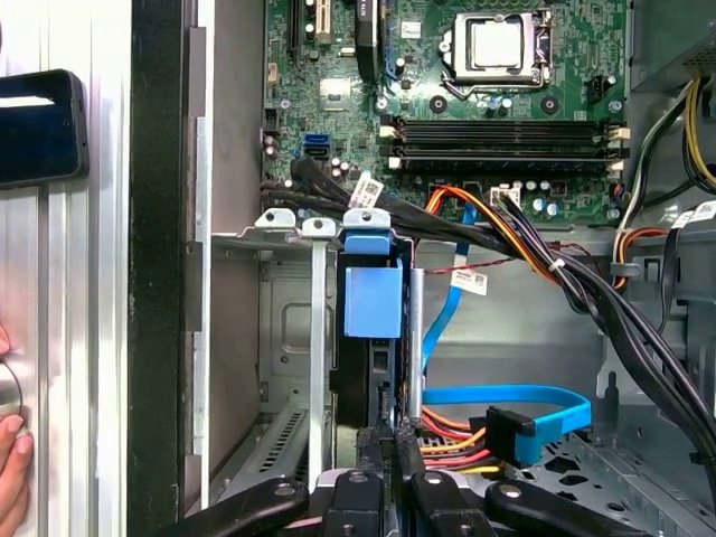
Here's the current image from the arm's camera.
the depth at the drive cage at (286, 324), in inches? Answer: About 12.6 in.
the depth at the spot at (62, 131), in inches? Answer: About 12.5 in.
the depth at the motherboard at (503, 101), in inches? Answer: About 11.7 in.
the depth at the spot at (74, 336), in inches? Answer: About 13.1 in.
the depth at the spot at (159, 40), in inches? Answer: About 5.9 in.
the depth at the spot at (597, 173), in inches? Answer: About 11.7 in.
